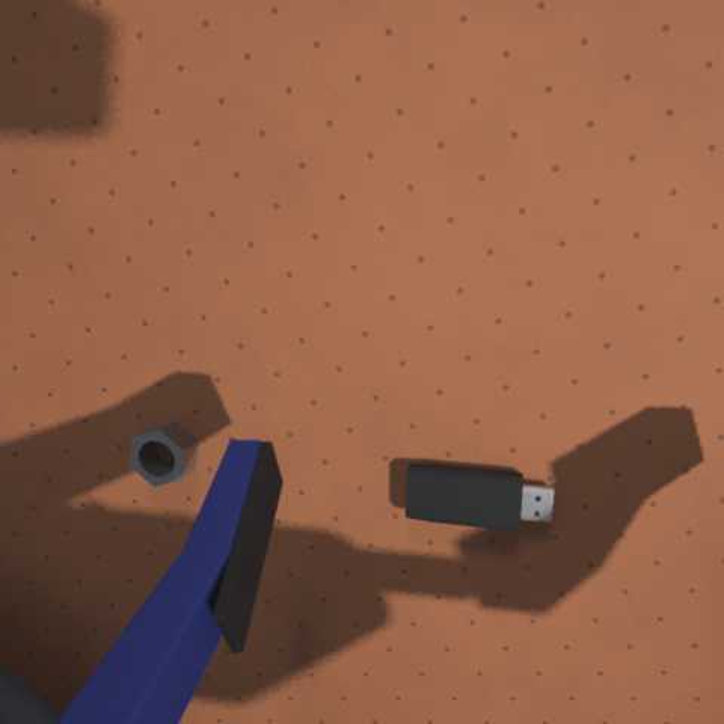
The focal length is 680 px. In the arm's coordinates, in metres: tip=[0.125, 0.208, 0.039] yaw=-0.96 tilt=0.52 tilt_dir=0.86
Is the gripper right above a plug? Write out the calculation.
Plug: at (474, 496)
Going straight down, the gripper lands at: (515, 424)
Error right in the image: about -0.007 m
Error up in the image: about -0.016 m
Image right, in the arm's axes = (cos(yaw), sin(yaw)) = (cos(-0.96), sin(-0.96)) = (0.574, -0.819)
Image up, in the arm's axes = (-sin(yaw), cos(yaw)) = (0.819, 0.574)
Move = error right * image right + error up * image up = -0.007 * (0.574, -0.819) + (-0.016) * (0.819, 0.574) = (-0.017, -0.003) m
Target = tip + move = (0.125, 0.208) + (-0.017, -0.003) = (0.108, 0.205) m
Length of the move = sqrt((-0.017)^2 + (-0.003)^2) = 0.017 m
Lined up (within 0.02 m)? 0.017 < 0.02, so yes
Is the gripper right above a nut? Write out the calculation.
Nut: at (151, 459)
Going straight down, the gripper lands at: (515, 424)
Error right in the image: about -0.085 m
Error up in the image: about -0.015 m
Image right, in the arm's axes = (cos(yaw), sin(yaw)) = (cos(-0.96), sin(-0.96)) = (0.574, -0.819)
Image up, in the arm's axes = (-sin(yaw), cos(yaw)) = (0.819, 0.574)
Move = error right * image right + error up * image up = -0.085 * (0.574, -0.819) + (-0.015) * (0.819, 0.574) = (-0.061, 0.061) m
Target = tip + move = (0.125, 0.208) + (-0.061, 0.061) = (0.064, 0.269) m
Length of the move = sqrt((-0.061)^2 + 0.061^2) = 0.086 m
Lined up (within 0.02 m)? 0.086 >= 0.02, so no
